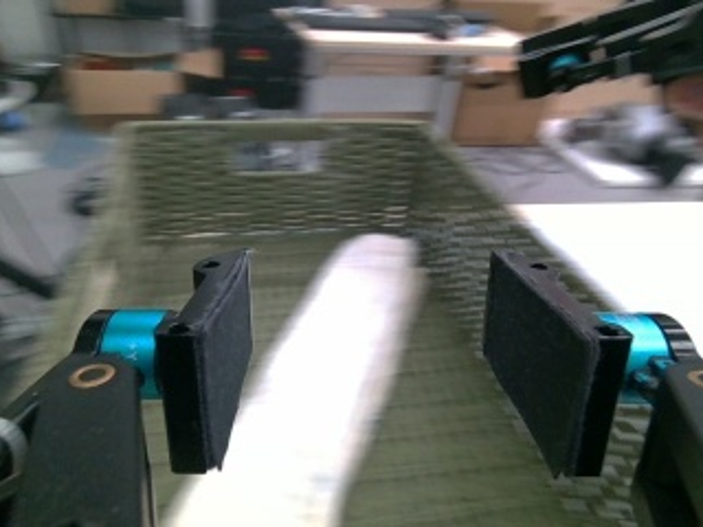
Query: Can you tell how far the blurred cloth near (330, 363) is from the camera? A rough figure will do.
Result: Somewhere near 1 foot.
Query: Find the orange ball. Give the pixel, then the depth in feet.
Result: I can't answer that: there isn't an orange ball in the photo.
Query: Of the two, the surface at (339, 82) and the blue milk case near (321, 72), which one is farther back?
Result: I don't see any blue milk case in this image.
